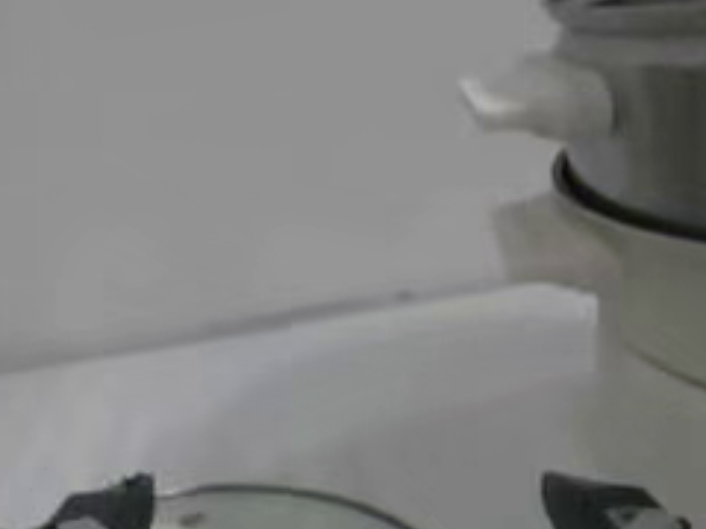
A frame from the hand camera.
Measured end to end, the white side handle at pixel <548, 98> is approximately 52 millimetres.
